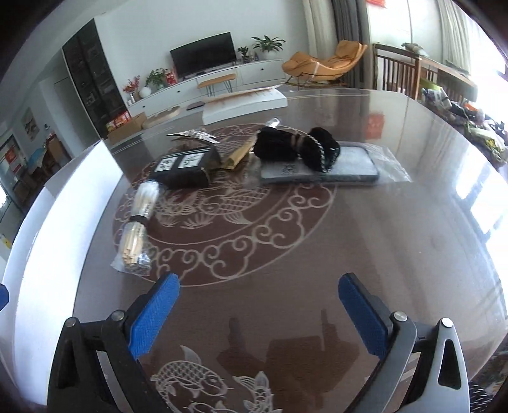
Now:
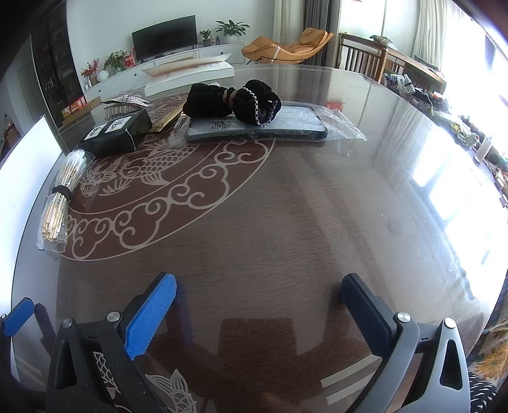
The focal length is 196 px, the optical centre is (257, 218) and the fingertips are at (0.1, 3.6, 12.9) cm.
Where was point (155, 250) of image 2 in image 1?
[245, 281]
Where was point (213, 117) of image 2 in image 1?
[282, 160]
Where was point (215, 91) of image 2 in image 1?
[283, 138]
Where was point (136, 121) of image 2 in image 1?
[210, 159]
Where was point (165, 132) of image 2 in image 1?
[236, 170]
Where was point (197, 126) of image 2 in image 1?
[269, 169]
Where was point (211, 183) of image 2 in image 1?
[288, 225]
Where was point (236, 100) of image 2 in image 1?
[303, 148]
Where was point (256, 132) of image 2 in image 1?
[322, 178]
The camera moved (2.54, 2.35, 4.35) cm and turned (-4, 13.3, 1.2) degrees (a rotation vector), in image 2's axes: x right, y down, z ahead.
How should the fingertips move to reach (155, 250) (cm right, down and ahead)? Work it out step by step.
In image 1: (245, 281)
Lens distortion: too large to triangulate
Estimated depth ≈ 12.8 cm
Right of the camera ≈ -7.5 cm
Down from the camera ≈ 2.4 cm
From the fingertips = (right, down, depth) - fingertips = (-7.5, 2.4, 12.8) - (0.1, 3.6, 12.9) = (-7.6, -1.2, -0.1) cm
Would the fingertips close on that exact spot? no
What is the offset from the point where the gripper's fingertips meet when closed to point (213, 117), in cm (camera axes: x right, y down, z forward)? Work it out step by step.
In image 1: (282, 160)
Lens distortion: too large to triangulate
Estimated depth ≈ 20.5 cm
Right of the camera ≈ -5.1 cm
Down from the camera ≈ -11.9 cm
From the fingertips = (right, down, depth) - fingertips = (-5.1, -11.9, 20.5) - (0.1, 3.6, 12.9) = (-5.2, -15.5, 7.6) cm
Would the fingertips close on that exact spot? no
